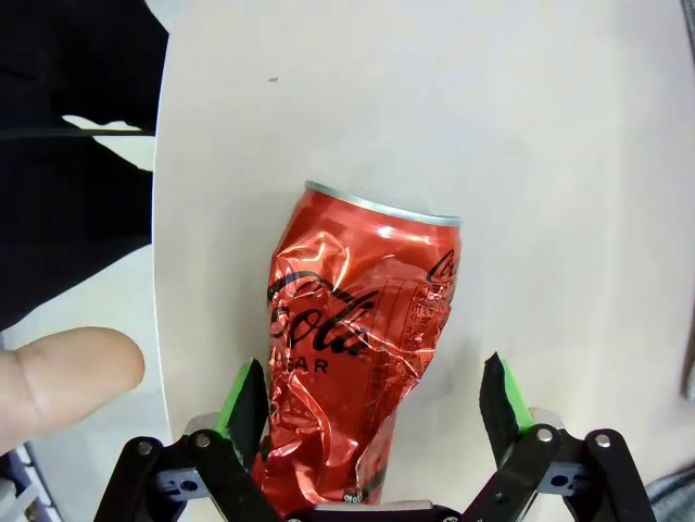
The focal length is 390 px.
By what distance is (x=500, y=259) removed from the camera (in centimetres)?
15.0

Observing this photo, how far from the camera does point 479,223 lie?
14.8cm

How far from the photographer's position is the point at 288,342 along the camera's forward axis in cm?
10.8

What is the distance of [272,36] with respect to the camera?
131 millimetres

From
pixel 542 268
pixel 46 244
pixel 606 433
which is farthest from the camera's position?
pixel 46 244

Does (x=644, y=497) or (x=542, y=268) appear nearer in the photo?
(x=644, y=497)

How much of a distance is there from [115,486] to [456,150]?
0.155 metres

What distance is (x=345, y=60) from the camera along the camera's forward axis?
13.5 cm

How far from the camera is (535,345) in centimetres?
15.8

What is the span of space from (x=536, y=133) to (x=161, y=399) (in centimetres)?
124.0

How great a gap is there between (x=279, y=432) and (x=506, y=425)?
0.070 meters

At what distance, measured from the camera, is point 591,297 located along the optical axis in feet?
0.511

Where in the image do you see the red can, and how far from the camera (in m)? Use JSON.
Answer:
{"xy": [359, 326], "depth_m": 0.105}

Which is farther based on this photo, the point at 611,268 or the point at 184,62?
the point at 611,268

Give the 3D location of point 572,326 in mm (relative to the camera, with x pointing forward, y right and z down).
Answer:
(158, 100, 26)

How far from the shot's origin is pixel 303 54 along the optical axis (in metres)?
0.133

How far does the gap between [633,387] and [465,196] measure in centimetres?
14.4

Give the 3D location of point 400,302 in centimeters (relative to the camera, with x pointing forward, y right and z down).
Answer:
(10.5, 1.3, 0.9)
